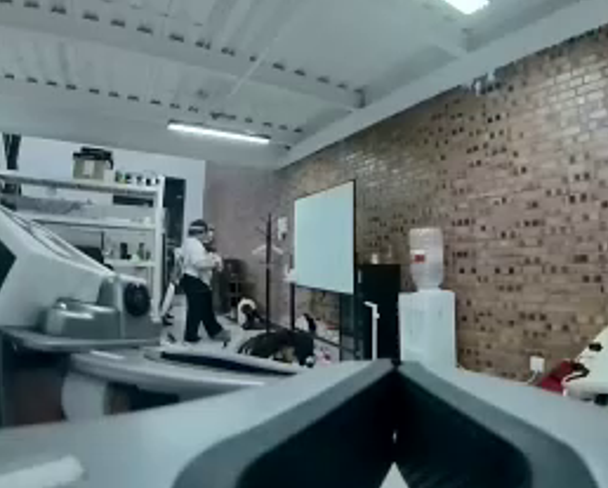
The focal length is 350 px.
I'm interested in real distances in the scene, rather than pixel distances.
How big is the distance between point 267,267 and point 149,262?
1620mm

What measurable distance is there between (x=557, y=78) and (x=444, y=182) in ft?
3.797

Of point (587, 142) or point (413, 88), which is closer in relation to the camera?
point (587, 142)

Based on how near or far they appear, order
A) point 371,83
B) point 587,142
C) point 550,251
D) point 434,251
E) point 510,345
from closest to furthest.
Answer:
point 587,142 → point 550,251 → point 510,345 → point 434,251 → point 371,83

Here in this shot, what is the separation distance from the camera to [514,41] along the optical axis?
190.1 cm

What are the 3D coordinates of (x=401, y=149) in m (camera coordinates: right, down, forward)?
(0.864, -0.848, 3.022)

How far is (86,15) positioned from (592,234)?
3.968m

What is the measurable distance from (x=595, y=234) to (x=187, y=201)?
16.662ft

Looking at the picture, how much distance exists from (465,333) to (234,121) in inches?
152.44

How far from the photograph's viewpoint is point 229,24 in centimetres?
259.4

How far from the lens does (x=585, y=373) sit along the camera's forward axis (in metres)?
0.700

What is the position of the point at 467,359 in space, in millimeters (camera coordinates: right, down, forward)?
(1160, 890, 2399)

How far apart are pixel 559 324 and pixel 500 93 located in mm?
1618

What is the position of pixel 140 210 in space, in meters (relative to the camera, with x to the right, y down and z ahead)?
(-2.067, -0.370, 4.477)

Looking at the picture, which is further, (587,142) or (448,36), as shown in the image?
(448,36)

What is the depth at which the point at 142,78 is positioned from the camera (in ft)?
11.875

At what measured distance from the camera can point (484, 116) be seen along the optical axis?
7.211 ft

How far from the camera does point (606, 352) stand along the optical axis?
699mm

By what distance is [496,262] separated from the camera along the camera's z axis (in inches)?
85.13

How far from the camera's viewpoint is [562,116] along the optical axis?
1.663 meters

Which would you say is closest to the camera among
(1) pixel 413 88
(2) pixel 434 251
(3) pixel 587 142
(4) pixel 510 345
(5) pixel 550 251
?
(3) pixel 587 142

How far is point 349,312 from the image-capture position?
2985mm

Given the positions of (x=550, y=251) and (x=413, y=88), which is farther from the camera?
(x=413, y=88)
